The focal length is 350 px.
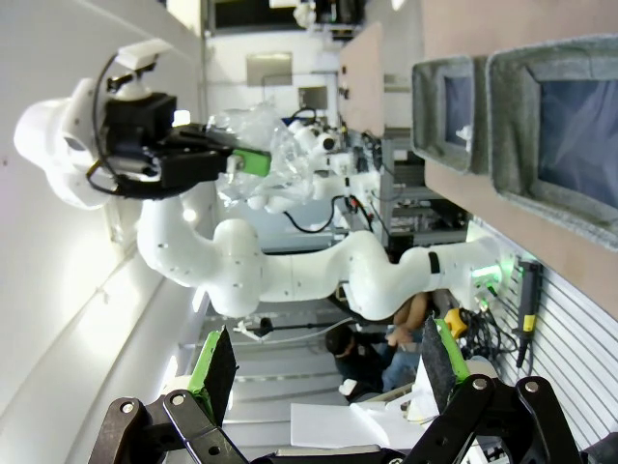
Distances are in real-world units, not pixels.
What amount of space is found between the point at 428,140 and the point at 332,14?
4.42 m

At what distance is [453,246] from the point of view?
856 mm

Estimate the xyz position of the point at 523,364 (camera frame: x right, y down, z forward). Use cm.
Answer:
(51.5, 29.0, 69.7)

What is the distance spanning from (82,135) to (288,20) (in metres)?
6.02

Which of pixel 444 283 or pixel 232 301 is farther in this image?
pixel 444 283

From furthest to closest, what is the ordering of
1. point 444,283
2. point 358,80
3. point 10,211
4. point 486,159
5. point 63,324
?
1. point 358,80
2. point 63,324
3. point 10,211
4. point 444,283
5. point 486,159

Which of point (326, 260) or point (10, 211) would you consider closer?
point (326, 260)

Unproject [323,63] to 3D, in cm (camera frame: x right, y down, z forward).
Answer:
(27.4, -299.5, 538.9)

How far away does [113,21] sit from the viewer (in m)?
2.28

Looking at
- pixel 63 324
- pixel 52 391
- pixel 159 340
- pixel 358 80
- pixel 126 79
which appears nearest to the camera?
pixel 126 79

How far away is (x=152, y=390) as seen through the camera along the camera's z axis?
8.635 feet

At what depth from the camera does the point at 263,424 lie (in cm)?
353.4

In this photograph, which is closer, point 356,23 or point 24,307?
point 24,307

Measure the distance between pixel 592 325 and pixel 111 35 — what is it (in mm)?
3409

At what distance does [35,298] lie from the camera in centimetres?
143.2

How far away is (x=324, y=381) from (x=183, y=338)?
5.879 ft

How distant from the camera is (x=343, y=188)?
73.24 inches

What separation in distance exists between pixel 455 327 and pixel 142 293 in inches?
99.17

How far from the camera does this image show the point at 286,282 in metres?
0.78

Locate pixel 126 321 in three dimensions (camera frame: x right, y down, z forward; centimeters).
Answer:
(-136.1, 59.1, 238.5)

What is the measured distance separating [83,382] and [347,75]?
261.7 cm

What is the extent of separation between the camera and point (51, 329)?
152.2 centimetres

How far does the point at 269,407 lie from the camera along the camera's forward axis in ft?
12.33
